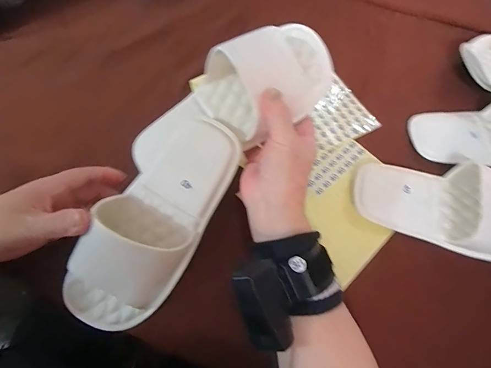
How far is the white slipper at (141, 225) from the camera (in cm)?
29.3
